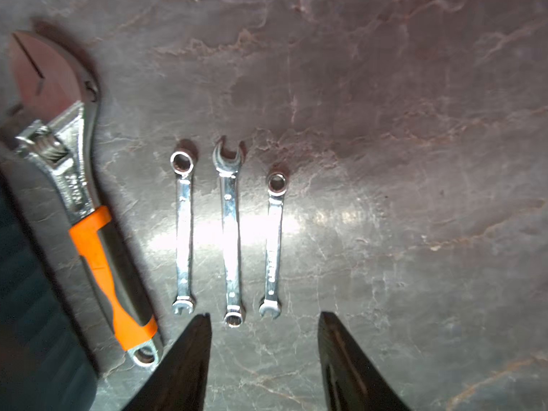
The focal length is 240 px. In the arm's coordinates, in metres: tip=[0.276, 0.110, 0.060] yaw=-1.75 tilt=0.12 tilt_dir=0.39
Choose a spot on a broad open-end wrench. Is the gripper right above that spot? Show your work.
Broad open-end wrench: at (228, 167)
Going straight down, the gripper lands at: (269, 243)
Offset right in the image: about -0.022 m
Offset up in the image: about 0.046 m
Image right, in the arm's axes = (cos(yaw), sin(yaw)) = (cos(-1.75), sin(-1.75)) = (-0.178, -0.984)
Image up, in the arm's axes = (-sin(yaw), cos(yaw)) = (0.984, -0.178)
Move = offset right * image right + offset up * image up = -0.022 * (-0.178, -0.984) + 0.046 * (0.984, -0.178) = (0.049, 0.013) m
New position = tip + move = (0.276, 0.110) + (0.049, 0.013) = (0.325, 0.123) m
Distance to move = sqrt(0.049^2 + 0.013^2) = 0.051 m
Lined up (within 0.02 m)? 0.051 >= 0.02, so no
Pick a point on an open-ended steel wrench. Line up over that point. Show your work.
Open-ended steel wrench: at (180, 159)
Going straight down, the gripper lands at: (269, 243)
Offset right in the image: about -0.050 m
Offset up in the image: about 0.049 m
Image right, in the arm's axes = (cos(yaw), sin(yaw)) = (cos(-1.75), sin(-1.75)) = (-0.178, -0.984)
Image up, in the arm's axes = (-sin(yaw), cos(yaw)) = (0.984, -0.178)
Move = offset right * image right + offset up * image up = -0.050 * (-0.178, -0.984) + 0.049 * (0.984, -0.178) = (0.057, 0.040) m
New position = tip + move = (0.276, 0.110) + (0.057, 0.040) = (0.333, 0.150) m
Distance to move = sqrt(0.057^2 + 0.040^2) = 0.070 m
Lined up to begin with (within 0.02 m)? 0.070 >= 0.02, so no
